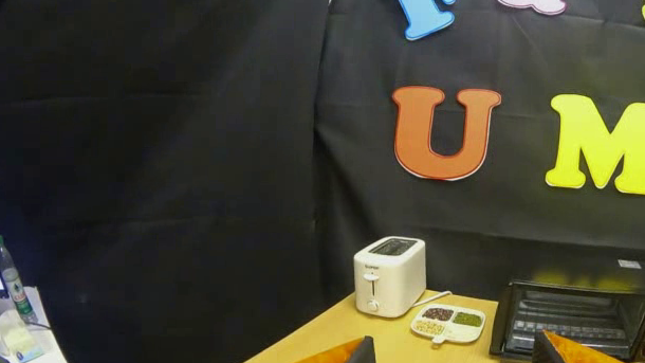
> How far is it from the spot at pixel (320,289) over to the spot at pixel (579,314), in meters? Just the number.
0.817
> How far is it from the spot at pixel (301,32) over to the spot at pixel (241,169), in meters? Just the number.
0.515
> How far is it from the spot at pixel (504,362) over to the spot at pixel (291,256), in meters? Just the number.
0.713
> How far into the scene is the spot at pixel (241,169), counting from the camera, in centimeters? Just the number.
93.9
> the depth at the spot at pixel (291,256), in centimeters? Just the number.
105.0
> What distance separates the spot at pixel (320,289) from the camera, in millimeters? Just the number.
1117
